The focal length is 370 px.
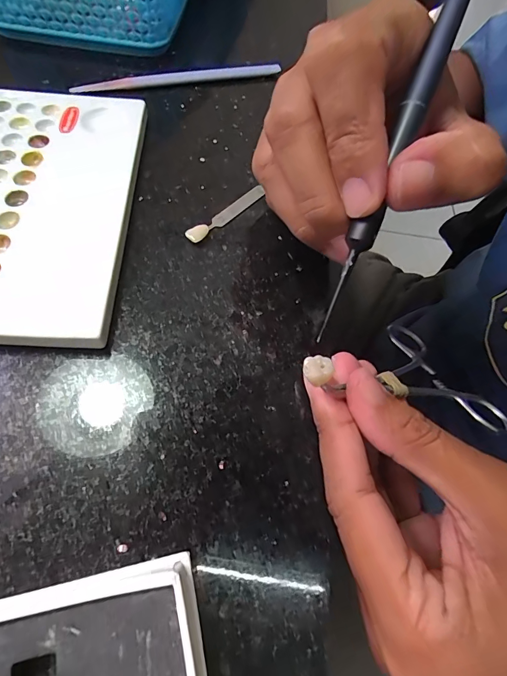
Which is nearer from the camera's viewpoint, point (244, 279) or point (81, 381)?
point (81, 381)

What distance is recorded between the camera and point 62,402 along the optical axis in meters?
0.135

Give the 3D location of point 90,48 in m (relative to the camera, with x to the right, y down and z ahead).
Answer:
(-0.115, -0.204, 0.232)

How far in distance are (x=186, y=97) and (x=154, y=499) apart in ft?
0.759

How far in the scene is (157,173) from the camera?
191 mm

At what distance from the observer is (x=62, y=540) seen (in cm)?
11.8

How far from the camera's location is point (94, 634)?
93 mm

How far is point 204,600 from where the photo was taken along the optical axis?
11.8 cm

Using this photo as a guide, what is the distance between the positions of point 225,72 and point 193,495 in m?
0.254

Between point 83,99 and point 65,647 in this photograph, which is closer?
point 65,647

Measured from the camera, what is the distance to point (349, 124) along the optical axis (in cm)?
10.1

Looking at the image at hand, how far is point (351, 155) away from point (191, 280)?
87mm

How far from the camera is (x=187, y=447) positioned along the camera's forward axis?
0.446ft

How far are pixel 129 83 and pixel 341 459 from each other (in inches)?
9.73

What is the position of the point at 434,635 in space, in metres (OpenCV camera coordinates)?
(0.046, 0.077, 0.109)

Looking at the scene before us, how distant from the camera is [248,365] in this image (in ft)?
0.503

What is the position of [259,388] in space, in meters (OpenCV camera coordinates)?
(0.001, 0.019, 0.150)

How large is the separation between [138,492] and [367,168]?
126mm

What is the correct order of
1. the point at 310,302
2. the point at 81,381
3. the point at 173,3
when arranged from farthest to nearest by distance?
the point at 173,3 > the point at 310,302 > the point at 81,381

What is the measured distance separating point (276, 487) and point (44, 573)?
77 millimetres

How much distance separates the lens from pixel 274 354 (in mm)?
157

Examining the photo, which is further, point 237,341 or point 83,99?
point 83,99

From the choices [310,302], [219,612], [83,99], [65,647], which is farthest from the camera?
[83,99]
